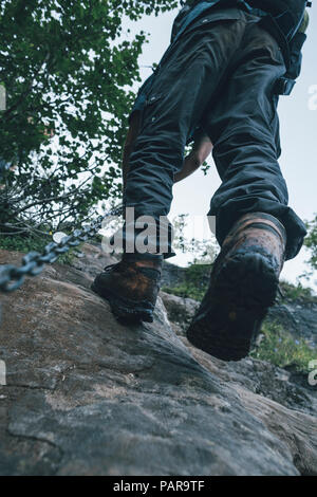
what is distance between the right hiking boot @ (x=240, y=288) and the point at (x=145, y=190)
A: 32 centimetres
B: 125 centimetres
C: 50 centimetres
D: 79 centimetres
A
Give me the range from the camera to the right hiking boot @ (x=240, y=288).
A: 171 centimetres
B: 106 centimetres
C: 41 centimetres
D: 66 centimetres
D
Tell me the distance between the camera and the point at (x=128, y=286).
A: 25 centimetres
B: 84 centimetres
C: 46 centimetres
B
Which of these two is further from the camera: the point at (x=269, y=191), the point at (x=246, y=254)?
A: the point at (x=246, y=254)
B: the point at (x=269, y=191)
B
